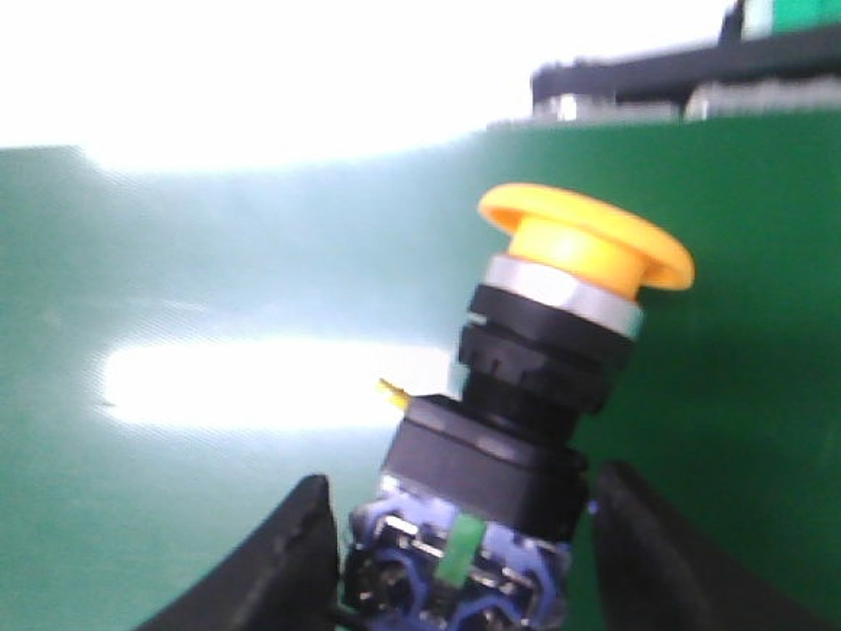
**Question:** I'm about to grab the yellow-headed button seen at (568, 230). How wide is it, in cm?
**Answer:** 1.2

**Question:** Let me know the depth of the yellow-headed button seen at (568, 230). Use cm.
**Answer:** 11.3

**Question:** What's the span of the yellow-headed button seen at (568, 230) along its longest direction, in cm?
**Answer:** 3.8

